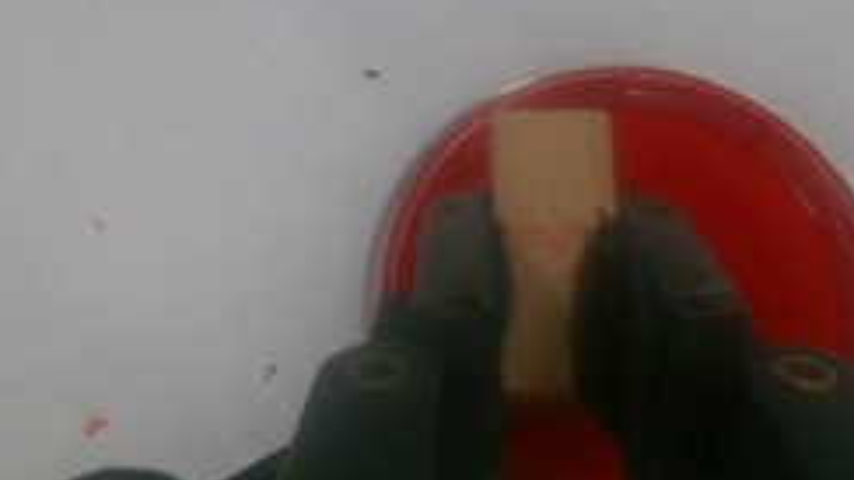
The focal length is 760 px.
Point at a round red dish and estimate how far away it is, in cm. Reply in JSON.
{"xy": [712, 155], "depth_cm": 12.2}
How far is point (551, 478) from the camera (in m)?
0.100
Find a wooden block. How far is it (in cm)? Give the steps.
Location: (551, 141)
Opposite edges: (553, 110), (553, 397)
Size in pixels = 397 - 110 = 287 px
Real size ≈ 3.6 cm
Depth = focal length · real size / size in pixels = 760 · 3.6 / 287 = 9.5 cm
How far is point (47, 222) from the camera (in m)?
0.131
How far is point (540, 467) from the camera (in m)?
0.095
